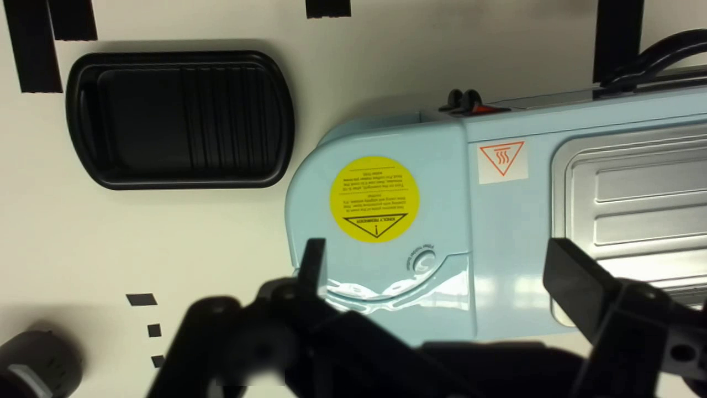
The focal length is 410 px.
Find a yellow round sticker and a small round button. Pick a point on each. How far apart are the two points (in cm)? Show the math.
Yellow round sticker: at (374, 199), depth ≈ 29.5 cm
Small round button: at (423, 262), depth ≈ 30.5 cm
Offset in the image plane ≈ 6.0 cm
Depth offset = 30.5 - 29.5 = 1.0 cm
Total distance = sqrt(offset in the image plane^2 + depth offset^2) = sqrt(6.0^2 + 1.0^2) = 6.1 cm
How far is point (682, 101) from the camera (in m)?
0.278
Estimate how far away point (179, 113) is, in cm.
49.4
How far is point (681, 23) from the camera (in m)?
0.452
